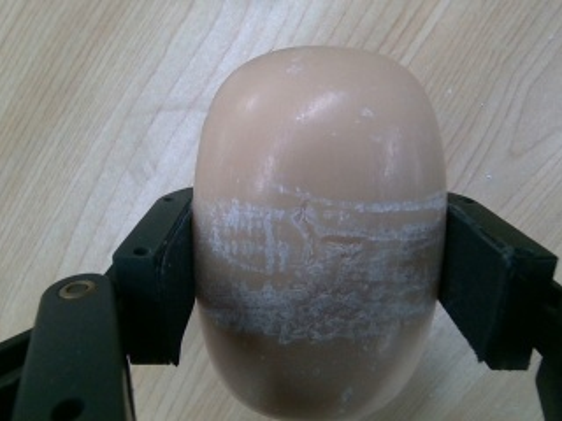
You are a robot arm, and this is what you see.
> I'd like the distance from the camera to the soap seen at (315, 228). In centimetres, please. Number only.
6.6
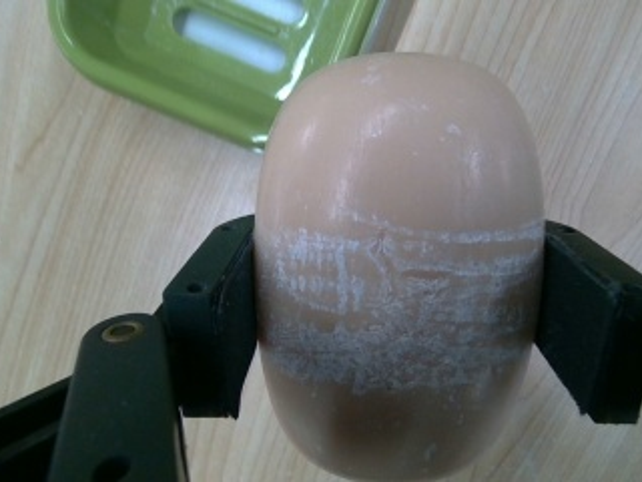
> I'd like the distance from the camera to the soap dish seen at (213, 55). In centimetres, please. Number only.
15.3
